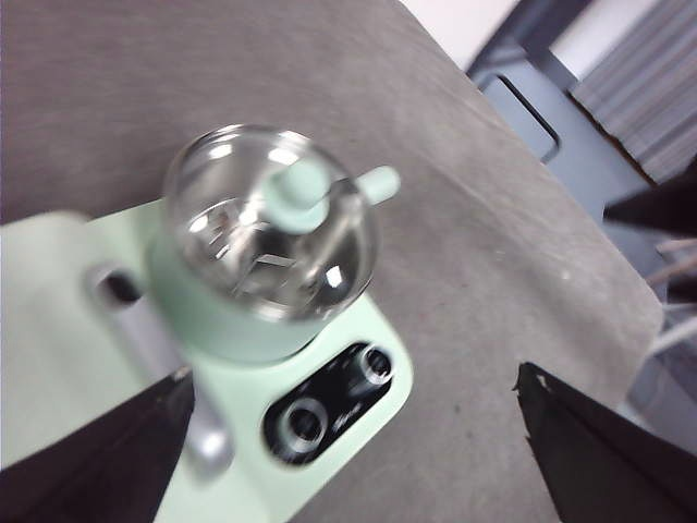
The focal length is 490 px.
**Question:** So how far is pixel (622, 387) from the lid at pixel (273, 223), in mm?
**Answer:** 568 millimeters

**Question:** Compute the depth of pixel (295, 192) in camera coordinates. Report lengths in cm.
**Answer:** 32.1 centimeters

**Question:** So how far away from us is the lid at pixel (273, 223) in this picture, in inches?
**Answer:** 13.0 inches

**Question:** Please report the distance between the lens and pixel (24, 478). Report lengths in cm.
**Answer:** 7.6 centimeters

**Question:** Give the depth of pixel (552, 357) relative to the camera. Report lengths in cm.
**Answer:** 63.3 centimeters

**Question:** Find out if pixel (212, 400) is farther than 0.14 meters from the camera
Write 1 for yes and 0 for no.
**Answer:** 1

